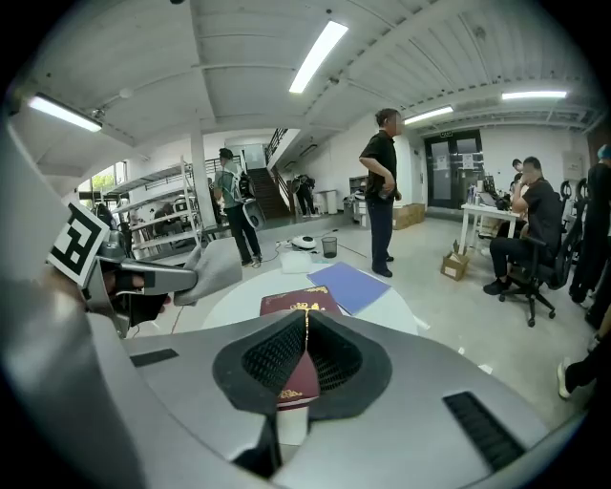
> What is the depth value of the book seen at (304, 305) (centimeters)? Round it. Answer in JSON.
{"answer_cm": 29}
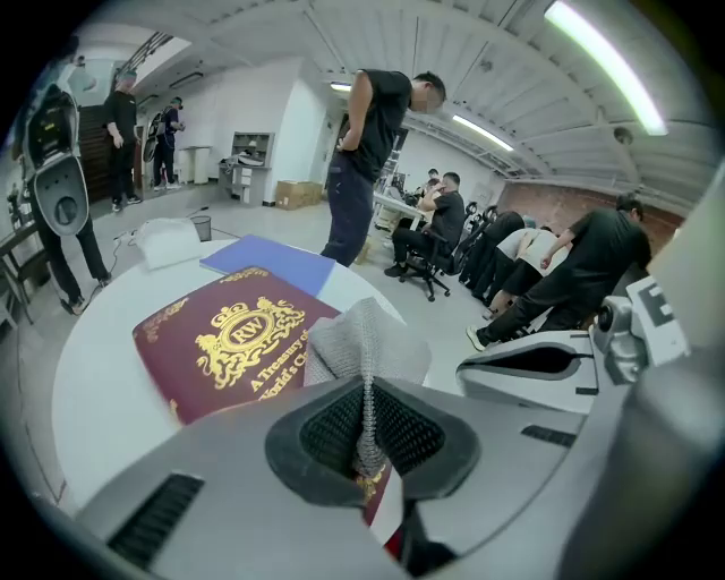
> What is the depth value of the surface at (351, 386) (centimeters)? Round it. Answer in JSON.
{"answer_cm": 9}
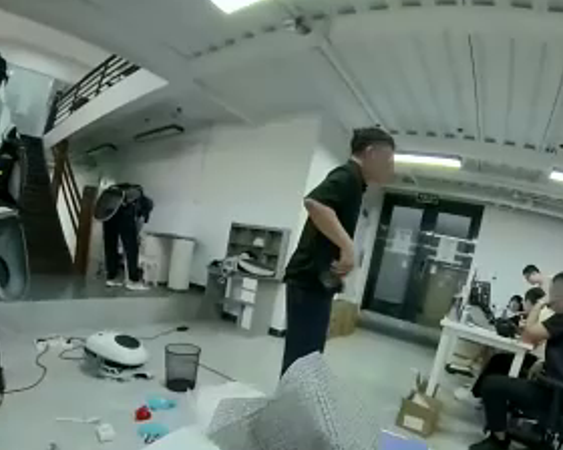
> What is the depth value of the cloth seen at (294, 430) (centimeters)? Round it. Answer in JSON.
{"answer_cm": 10}
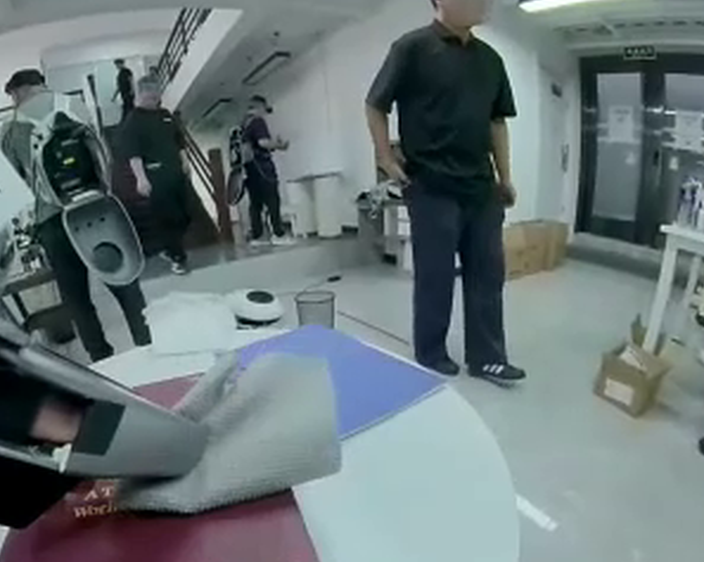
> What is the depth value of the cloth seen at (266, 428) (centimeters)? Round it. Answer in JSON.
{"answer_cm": 15}
